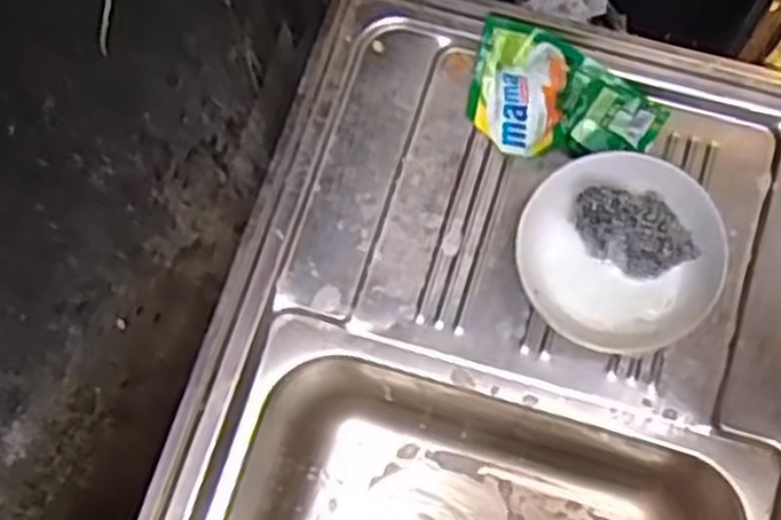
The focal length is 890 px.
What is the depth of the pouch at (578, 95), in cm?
70.4
